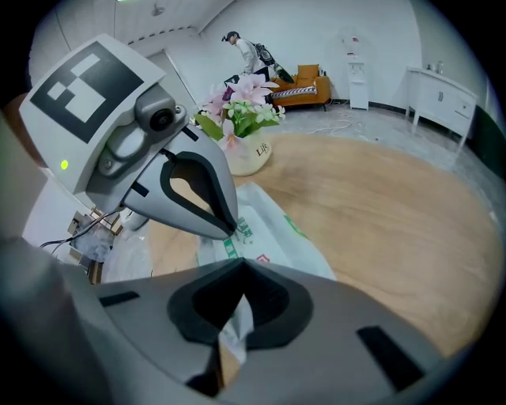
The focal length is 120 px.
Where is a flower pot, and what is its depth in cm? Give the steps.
Pixel: (250, 155)
Endpoints: (243, 138), (255, 172)
Size in the image = √((255 - 243)² + (172 - 138)²) = 36 px
Physical size ≈ 7.5 cm
Depth = focal length · physical size / size in the image = 120 · 7.5 / 36 = 25.0 cm
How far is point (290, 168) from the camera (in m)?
0.23
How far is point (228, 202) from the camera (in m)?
0.12
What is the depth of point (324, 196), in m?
0.16
